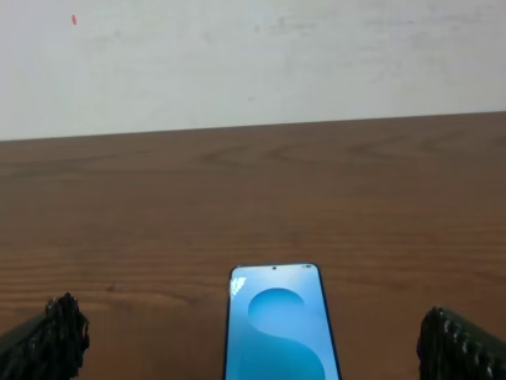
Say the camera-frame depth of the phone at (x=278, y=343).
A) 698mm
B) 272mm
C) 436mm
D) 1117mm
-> B
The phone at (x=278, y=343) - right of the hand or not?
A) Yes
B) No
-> A
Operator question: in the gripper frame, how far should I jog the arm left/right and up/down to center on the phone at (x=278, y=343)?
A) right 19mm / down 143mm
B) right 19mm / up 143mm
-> A
